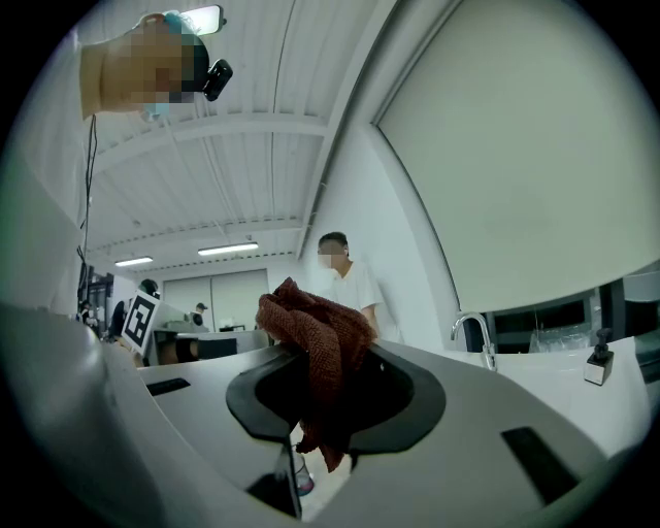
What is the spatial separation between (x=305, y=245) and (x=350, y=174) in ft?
8.18

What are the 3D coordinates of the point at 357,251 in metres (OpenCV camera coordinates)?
(0.201, -0.092, 1.348)

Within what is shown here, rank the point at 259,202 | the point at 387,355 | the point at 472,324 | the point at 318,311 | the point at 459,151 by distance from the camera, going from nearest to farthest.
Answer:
the point at 387,355 → the point at 318,311 → the point at 459,151 → the point at 472,324 → the point at 259,202

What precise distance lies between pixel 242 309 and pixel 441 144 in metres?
4.90

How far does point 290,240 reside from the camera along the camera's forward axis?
3.81 m

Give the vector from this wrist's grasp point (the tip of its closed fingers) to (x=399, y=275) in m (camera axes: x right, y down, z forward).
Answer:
(0.395, 0.031, 0.778)

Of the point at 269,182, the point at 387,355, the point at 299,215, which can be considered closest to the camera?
the point at 387,355

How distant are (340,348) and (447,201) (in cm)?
93.0

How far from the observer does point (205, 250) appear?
96.77 inches

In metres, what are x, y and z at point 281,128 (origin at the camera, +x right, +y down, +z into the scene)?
(-0.472, -1.182, 1.091)

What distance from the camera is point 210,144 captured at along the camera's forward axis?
1.14 m

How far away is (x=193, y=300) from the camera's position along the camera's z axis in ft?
11.57

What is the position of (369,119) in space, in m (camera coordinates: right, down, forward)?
(0.304, -1.230, 1.047)

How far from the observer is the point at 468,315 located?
399 millimetres

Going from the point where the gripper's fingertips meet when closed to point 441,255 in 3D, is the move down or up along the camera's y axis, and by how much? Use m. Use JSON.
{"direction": "up", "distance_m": 0.090}

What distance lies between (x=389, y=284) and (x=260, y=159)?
6.281 feet

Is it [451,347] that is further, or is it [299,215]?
[299,215]

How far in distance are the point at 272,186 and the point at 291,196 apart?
36.8cm

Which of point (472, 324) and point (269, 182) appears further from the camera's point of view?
point (269, 182)

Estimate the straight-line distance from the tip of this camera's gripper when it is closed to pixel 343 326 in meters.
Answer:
0.02

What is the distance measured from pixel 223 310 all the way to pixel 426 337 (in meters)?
4.76

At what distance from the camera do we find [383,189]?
3.065 ft

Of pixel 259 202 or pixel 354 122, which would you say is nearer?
pixel 354 122

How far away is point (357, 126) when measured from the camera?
1074 mm

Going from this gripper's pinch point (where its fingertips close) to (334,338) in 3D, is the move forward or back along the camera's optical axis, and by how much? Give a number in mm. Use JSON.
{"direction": "back", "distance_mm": 20}

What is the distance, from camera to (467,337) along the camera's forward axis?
0.66m

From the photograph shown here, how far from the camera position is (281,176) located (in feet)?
6.20
